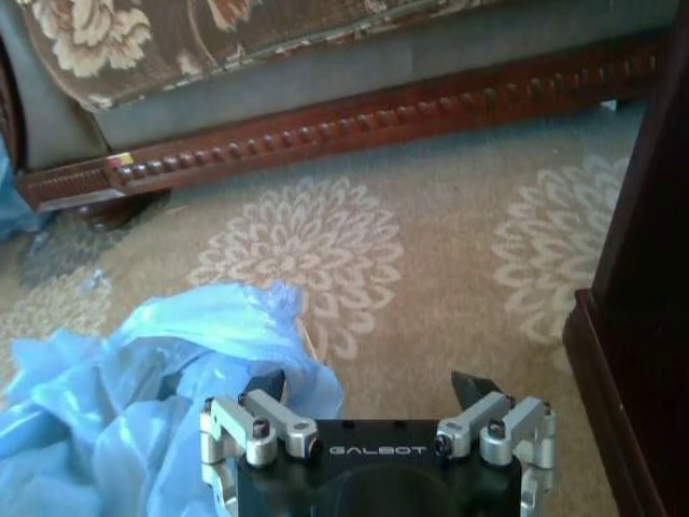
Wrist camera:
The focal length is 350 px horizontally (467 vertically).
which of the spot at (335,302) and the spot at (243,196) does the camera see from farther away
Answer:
spot at (243,196)
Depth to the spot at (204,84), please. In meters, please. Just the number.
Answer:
0.675
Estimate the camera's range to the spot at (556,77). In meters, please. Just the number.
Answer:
0.627
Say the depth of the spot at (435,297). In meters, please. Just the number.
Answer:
0.577
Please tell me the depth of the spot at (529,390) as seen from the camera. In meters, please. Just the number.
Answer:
0.460
